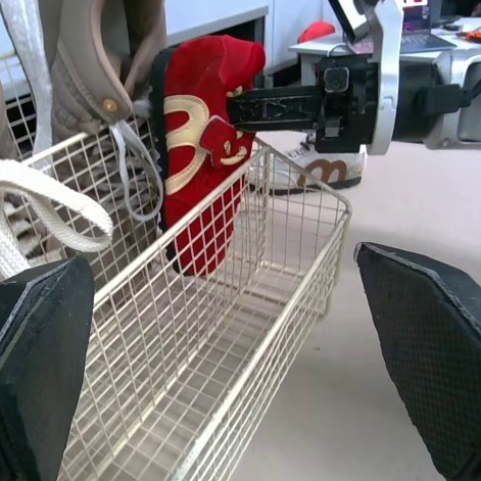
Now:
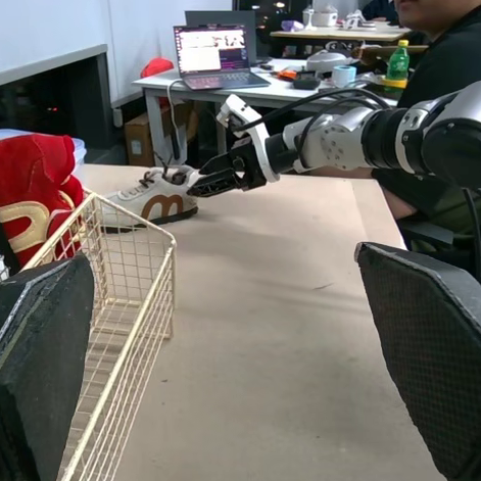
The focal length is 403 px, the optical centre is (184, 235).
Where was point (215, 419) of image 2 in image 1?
[372, 402]
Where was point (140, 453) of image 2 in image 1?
[285, 418]
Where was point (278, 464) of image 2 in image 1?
hidden
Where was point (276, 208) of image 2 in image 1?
[458, 186]
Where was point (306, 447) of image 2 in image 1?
out of view
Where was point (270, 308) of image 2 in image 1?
hidden
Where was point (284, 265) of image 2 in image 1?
[467, 250]
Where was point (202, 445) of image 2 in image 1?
[355, 426]
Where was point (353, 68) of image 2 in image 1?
out of view
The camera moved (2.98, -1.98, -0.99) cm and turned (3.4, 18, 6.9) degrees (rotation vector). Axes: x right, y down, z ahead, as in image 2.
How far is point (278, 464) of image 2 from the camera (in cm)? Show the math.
Same point in image 1: hidden, so can't triangulate
Depth ≈ 27.4 cm
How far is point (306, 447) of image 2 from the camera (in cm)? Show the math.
Same point in image 1: out of view, so can't triangulate
Depth ≈ 28.3 cm
